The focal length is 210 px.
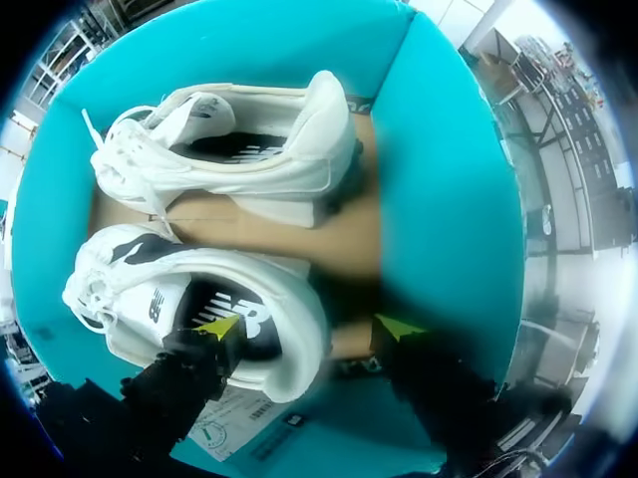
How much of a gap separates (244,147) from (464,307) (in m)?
0.184

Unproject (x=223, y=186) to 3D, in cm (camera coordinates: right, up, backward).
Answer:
(-5.5, 3.3, -12.0)

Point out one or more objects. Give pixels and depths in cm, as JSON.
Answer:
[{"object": "teal walls", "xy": [449, 179], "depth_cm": 9.4}]

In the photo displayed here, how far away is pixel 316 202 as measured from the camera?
0.555ft

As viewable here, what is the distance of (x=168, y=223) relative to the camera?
0.183m

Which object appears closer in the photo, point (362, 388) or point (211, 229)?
point (362, 388)

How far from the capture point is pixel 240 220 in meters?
0.190

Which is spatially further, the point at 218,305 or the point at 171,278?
the point at 218,305

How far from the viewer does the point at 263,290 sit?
0.102 meters

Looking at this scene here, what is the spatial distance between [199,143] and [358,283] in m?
0.190

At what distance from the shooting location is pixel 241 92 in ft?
0.362

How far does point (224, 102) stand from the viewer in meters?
0.113

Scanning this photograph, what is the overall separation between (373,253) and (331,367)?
114 millimetres

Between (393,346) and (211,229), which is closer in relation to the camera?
(393,346)

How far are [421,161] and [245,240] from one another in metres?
0.160

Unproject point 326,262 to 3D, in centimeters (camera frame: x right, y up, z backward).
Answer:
(1.3, -2.0, -19.0)

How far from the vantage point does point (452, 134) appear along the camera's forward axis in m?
0.084

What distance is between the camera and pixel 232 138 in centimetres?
15.5
